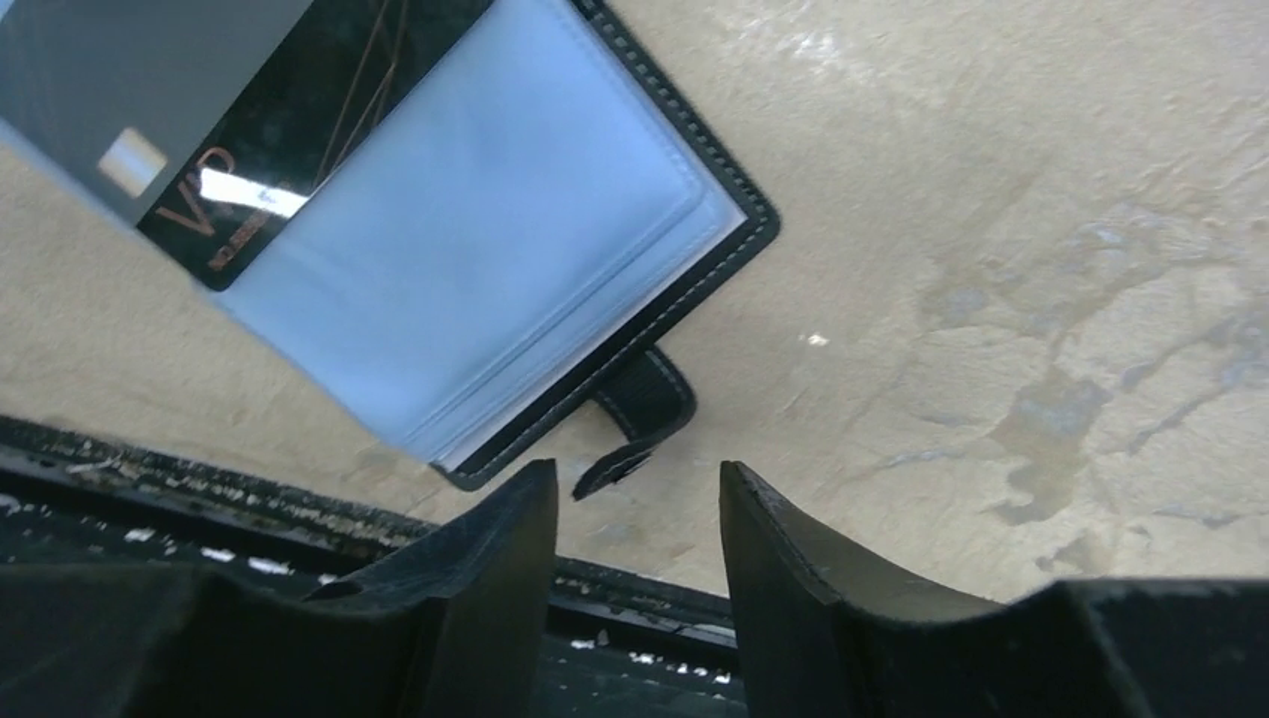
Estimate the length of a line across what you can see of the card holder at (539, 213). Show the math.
Actual size: about 10.3 cm
Opposite edges: (369, 428), (657, 70)
Apparent size = sqrt((657 - 369)^2 + (428 - 70)^2) = 459 px
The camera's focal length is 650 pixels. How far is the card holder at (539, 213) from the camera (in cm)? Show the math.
Depth = focal length * actual size / apparent size = 650 * 10.3 / 459 = 14.6 cm
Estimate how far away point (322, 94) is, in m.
0.119
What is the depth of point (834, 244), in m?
0.147
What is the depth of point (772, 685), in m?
0.094
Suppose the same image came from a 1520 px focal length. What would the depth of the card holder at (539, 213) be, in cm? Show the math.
Depth = focal length * actual size / apparent size = 1520 * 10.3 / 459 = 34.1 cm
